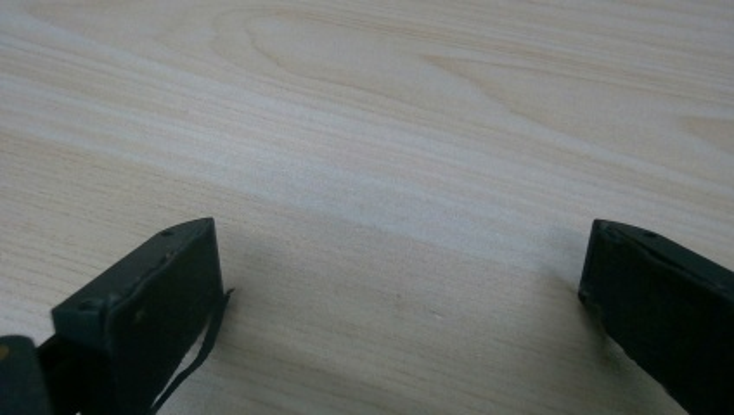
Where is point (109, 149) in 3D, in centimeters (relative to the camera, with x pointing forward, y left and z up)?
(11.7, 8.1, 1.8)

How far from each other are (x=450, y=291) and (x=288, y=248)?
0.045 m

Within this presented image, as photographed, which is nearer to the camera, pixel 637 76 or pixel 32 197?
pixel 32 197

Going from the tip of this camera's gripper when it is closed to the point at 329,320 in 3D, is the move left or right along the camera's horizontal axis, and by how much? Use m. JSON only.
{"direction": "left", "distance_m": 0.018}

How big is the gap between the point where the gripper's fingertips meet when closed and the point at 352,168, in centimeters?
2.3

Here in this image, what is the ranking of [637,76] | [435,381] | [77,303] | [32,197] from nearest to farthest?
1. [77,303]
2. [435,381]
3. [32,197]
4. [637,76]

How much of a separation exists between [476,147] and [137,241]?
103 millimetres

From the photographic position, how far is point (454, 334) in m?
0.094

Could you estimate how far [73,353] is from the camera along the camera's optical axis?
52 millimetres

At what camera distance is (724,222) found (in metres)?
0.107

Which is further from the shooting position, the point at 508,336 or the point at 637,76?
the point at 637,76

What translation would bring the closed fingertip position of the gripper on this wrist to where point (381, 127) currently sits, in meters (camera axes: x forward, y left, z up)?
(0.009, 0.004, 0.032)

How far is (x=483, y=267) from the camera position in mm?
101

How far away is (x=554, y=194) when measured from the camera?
0.111 meters

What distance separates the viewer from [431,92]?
0.128m

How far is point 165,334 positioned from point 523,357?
79 millimetres

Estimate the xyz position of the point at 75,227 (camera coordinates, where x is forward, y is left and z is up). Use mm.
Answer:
(106, 82, -6)

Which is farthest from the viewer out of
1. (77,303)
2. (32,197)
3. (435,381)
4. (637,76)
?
(637,76)

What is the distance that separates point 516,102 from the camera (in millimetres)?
126

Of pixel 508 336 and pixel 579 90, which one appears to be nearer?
pixel 508 336

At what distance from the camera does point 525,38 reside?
0.458 ft

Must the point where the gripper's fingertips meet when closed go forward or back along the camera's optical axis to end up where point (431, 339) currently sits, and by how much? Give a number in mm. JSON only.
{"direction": "back", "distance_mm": 19}

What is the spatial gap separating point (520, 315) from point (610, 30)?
0.388 feet

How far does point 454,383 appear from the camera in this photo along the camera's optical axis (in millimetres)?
89

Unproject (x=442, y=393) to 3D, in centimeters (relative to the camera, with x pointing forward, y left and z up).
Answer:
(8.8, -1.8, -4.4)

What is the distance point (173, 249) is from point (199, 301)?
13mm

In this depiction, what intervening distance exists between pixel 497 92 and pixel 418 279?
7.2 cm
